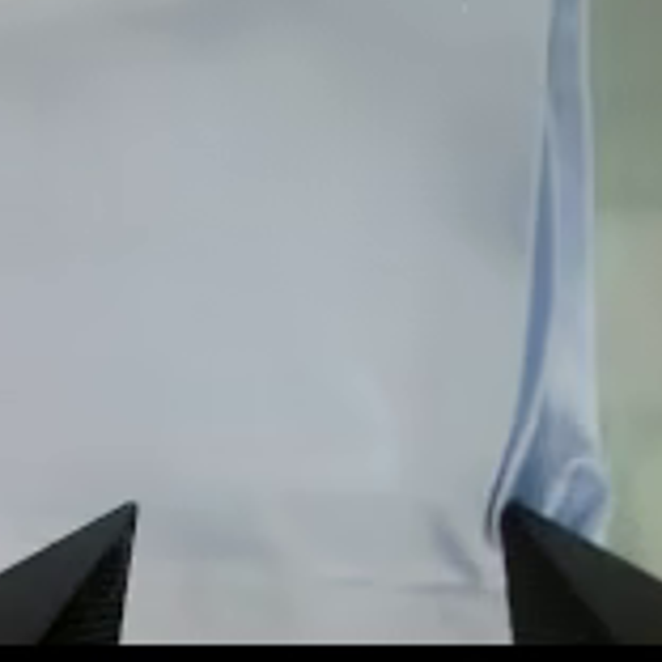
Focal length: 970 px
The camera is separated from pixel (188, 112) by 0.22 m.
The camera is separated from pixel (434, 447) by 0.23 m.
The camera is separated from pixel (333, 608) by 0.27 m.
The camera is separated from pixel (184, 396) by 0.26 m.
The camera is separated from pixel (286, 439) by 0.25 m.
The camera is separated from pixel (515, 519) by 0.19 m.
